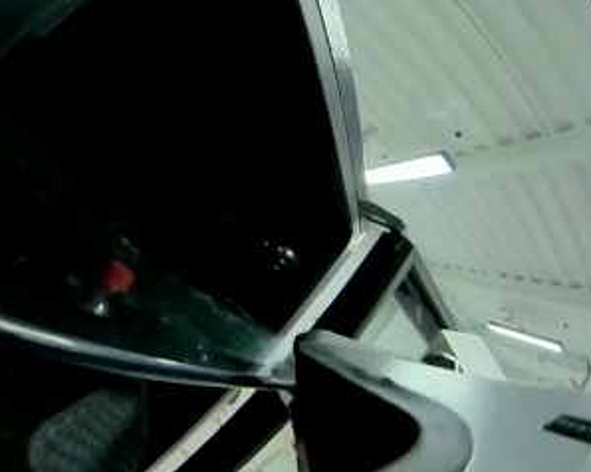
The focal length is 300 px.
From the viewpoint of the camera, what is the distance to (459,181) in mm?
2805

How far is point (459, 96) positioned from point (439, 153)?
45.5 centimetres

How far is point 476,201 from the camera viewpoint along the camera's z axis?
9.323ft

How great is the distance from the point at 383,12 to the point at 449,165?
1206 mm

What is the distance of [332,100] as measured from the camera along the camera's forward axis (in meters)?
0.178

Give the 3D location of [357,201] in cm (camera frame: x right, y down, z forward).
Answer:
(6.2, -3.3, 29.8)

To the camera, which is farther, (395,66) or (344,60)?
(395,66)

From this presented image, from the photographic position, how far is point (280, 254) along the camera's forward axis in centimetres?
32.6

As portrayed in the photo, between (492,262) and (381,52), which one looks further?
(492,262)

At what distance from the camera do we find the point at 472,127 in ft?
7.285

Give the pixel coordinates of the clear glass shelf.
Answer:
[84,344]

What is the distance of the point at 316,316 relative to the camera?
0.331m

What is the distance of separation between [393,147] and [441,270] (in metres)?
2.214

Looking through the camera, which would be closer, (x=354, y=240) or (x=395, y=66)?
(x=354, y=240)

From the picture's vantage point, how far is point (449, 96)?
2.123 m

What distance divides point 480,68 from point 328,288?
2.194 meters

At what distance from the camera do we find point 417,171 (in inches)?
99.08

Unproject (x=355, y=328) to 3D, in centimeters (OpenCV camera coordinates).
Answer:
(6.2, 9.2, 30.2)
